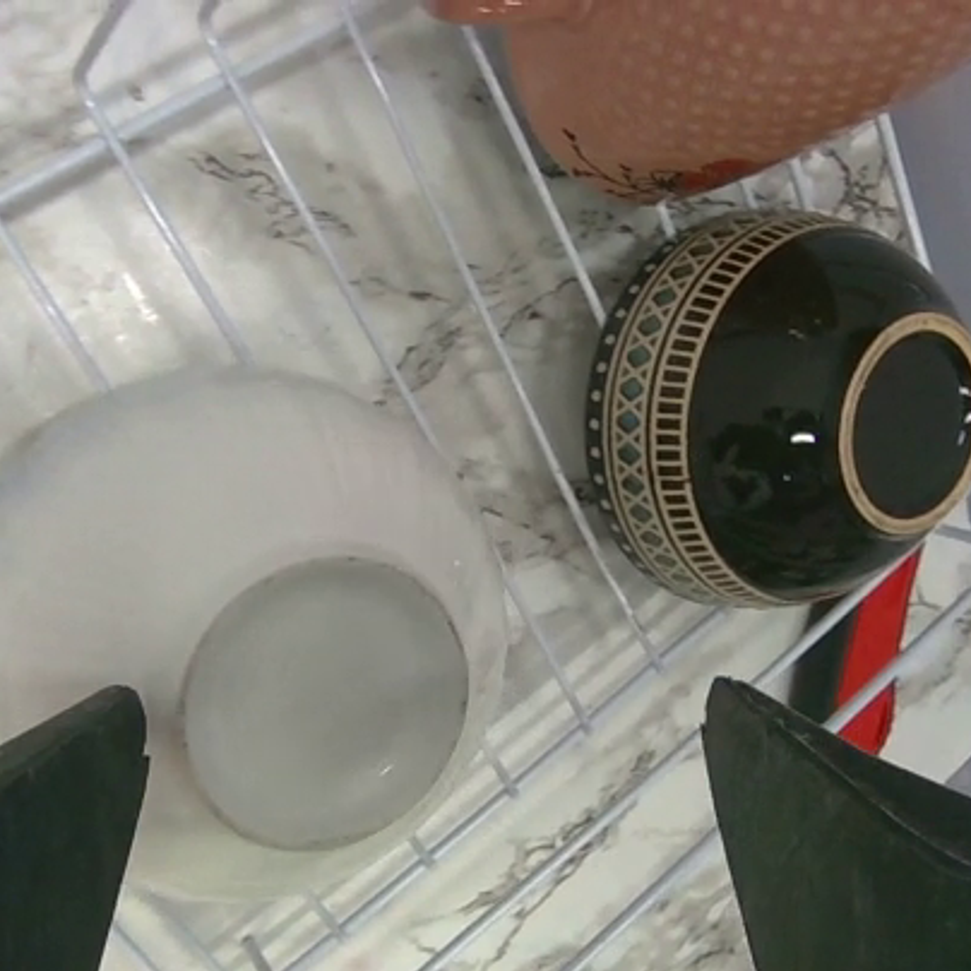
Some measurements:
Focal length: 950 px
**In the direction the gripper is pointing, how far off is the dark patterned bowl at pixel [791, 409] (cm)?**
8.9 cm

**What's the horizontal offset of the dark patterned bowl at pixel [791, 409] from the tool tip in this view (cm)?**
8.3 cm to the right

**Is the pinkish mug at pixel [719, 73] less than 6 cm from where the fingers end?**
no

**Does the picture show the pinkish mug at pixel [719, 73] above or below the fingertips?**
above

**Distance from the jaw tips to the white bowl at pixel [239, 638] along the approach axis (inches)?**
0.2 in

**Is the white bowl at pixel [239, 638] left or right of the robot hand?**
left

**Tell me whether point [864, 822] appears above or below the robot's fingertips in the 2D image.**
below

